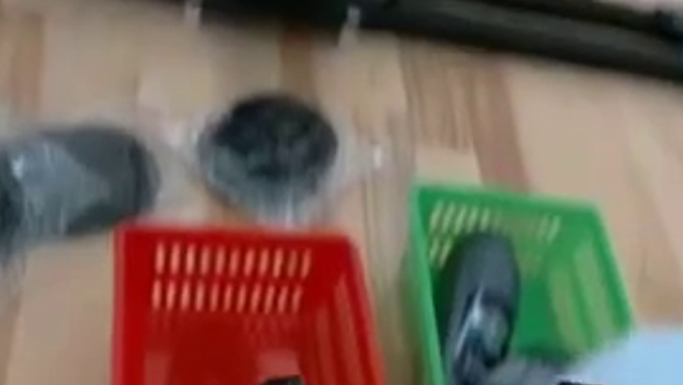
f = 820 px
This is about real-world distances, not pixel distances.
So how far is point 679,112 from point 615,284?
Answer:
Just about 272mm.
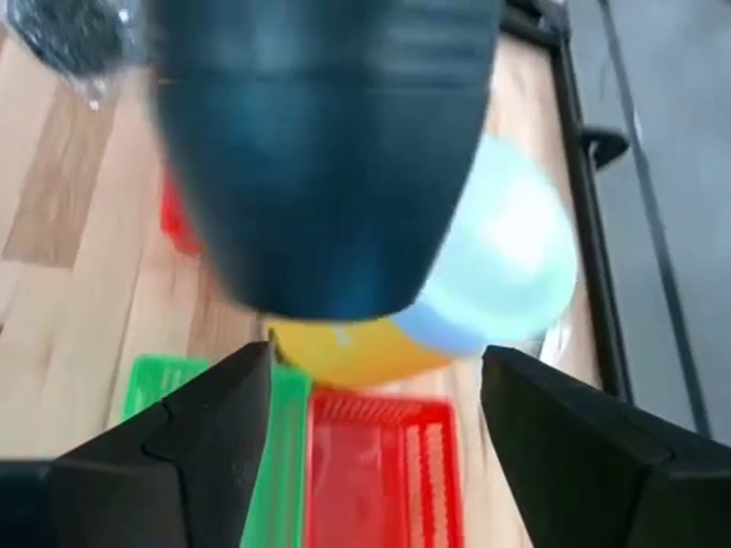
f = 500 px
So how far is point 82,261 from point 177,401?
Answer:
Just about 322mm.
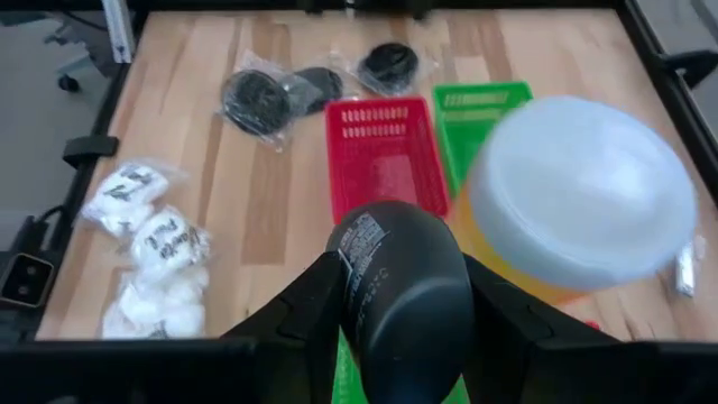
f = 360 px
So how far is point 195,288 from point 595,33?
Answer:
Just about 649mm.
